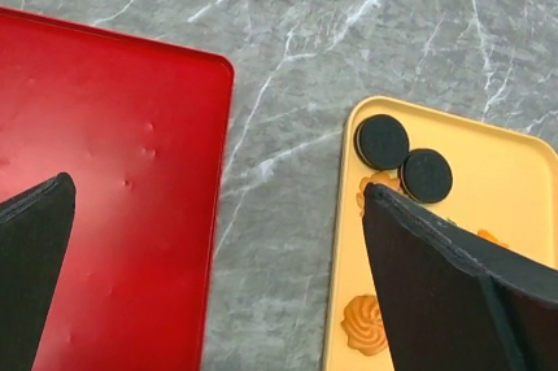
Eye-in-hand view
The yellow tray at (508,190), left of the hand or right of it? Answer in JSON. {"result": "right"}
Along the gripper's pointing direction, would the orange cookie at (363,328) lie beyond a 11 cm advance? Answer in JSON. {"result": false}
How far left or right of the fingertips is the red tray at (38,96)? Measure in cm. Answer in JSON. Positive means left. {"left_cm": 13.4}
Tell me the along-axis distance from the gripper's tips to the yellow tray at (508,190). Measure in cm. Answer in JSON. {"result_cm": 16.6}
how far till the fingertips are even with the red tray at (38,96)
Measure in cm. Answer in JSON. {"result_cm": 16.0}
